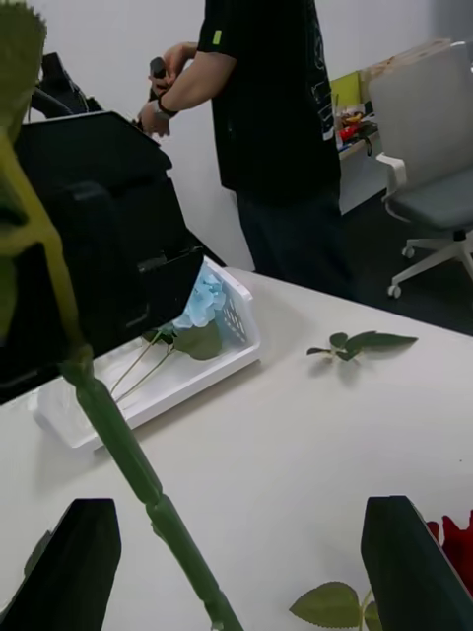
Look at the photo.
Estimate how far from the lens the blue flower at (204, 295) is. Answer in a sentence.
The range from the camera to the blue flower at (204, 295) is 646 millimeters.

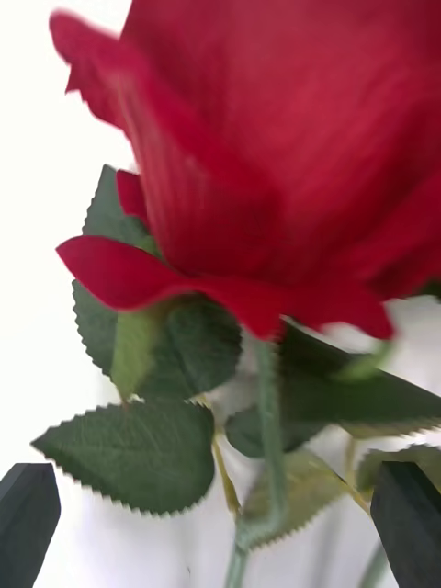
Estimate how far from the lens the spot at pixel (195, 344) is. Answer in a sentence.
The range from the camera to the spot at pixel (195, 344) is 104 millimeters.

